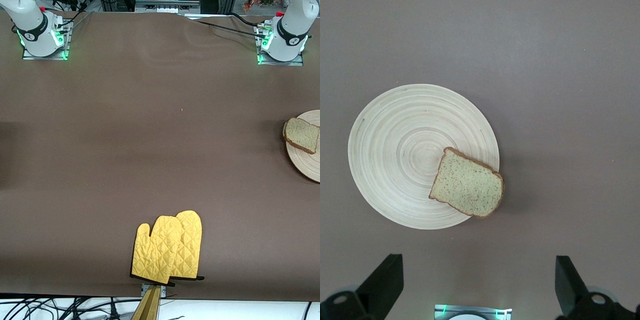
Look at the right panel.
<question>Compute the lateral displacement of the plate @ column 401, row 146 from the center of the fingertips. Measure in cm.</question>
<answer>18.6 left</answer>
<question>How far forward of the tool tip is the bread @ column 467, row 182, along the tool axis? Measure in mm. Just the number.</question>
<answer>351</answer>
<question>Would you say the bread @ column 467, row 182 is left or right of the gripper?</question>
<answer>left</answer>
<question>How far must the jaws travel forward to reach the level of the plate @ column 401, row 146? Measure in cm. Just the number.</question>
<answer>37.3</answer>
